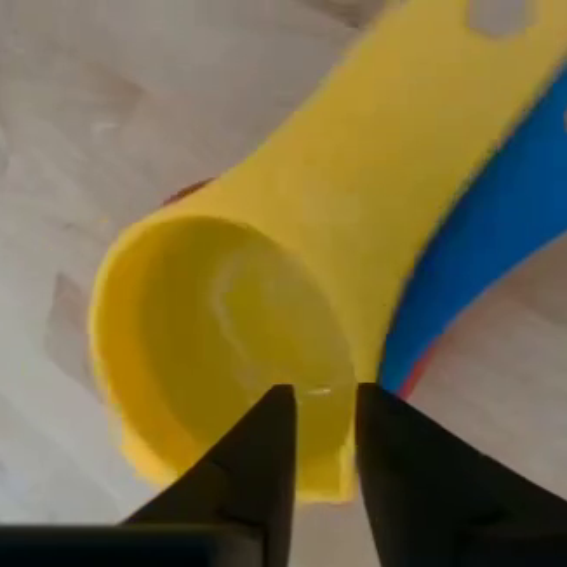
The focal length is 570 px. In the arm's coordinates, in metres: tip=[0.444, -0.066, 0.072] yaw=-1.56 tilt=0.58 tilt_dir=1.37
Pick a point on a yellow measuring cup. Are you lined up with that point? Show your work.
Yellow measuring cup: at (407, 98)
Going straight down, the gripper lands at: (443, 336)
Gap right in the picture ≈ 0.008 m (measured in the arm's xy plane; from this camera angle, the point appears left of the landing spot)
Gap up in the picture ≈ 0.059 m
Picture right, in the arm's axes = (cos(yaw), sin(yaw)) = (cos(-1.56), sin(-1.56)) = (0.011, -1.000)
Picture up, in the arm's axes = (-sin(yaw), cos(yaw)) = (1.000, 0.011)
Move = gap right × picture right + gap up × picture up = 0.008 × (0.011, -1.000) + 0.059 × (1.000, 0.011) = (0.059, -0.007) m
Goal = tip + move = (0.444, -0.066) + (0.059, -0.007) = (0.503, -0.073) m
Length of the move = √(0.059² + (-0.007)²) = 0.059 m
Lined up (within 0.02 m)? 0.059 ≥ 0.02, so no
